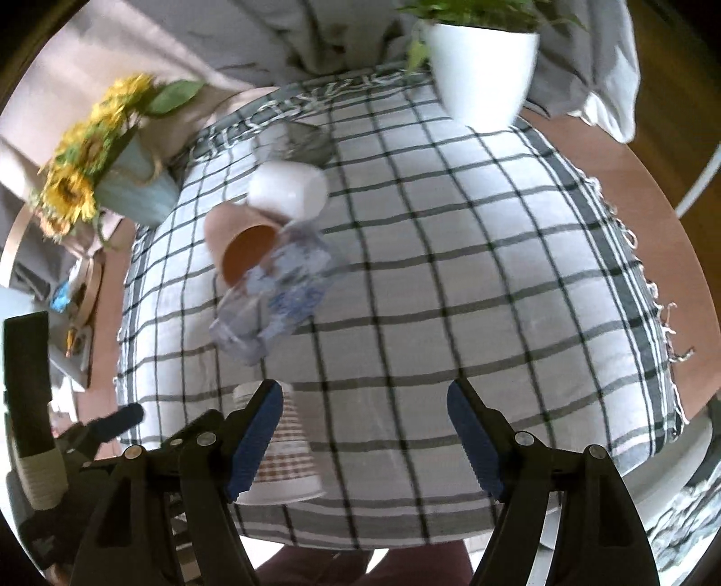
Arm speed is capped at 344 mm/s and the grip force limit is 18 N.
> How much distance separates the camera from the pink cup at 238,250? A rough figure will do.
around 222 mm
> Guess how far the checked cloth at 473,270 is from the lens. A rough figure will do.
around 233 mm
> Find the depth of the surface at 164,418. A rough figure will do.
around 260 mm
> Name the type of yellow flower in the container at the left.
Sunflower
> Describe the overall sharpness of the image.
Slightly soft and grainy
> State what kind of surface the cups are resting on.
A table covered with a cloth
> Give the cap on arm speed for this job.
344 mm/s
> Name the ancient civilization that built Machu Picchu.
Machu Picchu was built by the Inca civilization.
